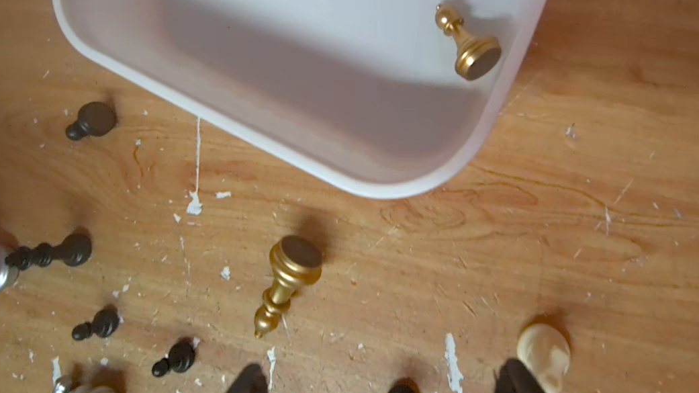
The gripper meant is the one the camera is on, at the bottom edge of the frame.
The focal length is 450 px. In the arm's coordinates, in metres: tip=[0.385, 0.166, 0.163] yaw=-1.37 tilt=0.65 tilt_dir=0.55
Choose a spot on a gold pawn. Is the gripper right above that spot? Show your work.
Gold pawn: at (293, 258)
Spot straight below the gripper: (457, 276)
Offset right in the picture ≈ -0.082 m
Offset up in the picture ≈ 0.008 m
Picture right, in the arm's axes = (cos(yaw), sin(yaw)) = (cos(-1.37), sin(-1.37)) = (0.199, -0.980)
Picture up, in the arm's axes = (-sin(yaw), cos(yaw)) = (0.980, 0.199)
Move = offset right × picture right + offset up × picture up = -0.082 × (0.199, -0.980) + 0.008 × (0.980, 0.199) = (-0.008, 0.082) m
Target = tip + move = (0.385, 0.166) + (-0.008, 0.082) = (0.377, 0.248) m
Distance to move = √((-0.008)² + 0.082²) = 0.082 m
Lined up (within 0.02 m)? 0.082 ≥ 0.02, so no
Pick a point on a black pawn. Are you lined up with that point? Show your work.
Black pawn: at (96, 117)
Spot straight below the gripper: (457, 276)
Offset right in the picture ≈ -0.228 m
Offset up in the picture ≈ 0.083 m
Picture right, in the arm's axes = (cos(yaw), sin(yaw)) = (cos(-1.37), sin(-1.37)) = (0.199, -0.980)
Picture up, in the arm's axes = (-sin(yaw), cos(yaw)) = (0.980, 0.199)
Move = offset right × picture right + offset up × picture up = -0.228 × (0.199, -0.980) + 0.083 × (0.980, 0.199) = (0.036, 0.240) m
Target = tip + move = (0.385, 0.166) + (0.036, 0.240) = (0.421, 0.406) m
Distance to move = √(0.036² + 0.240²) = 0.243 m
Lined up (within 0.02 m)? 0.243 ≥ 0.02, so no
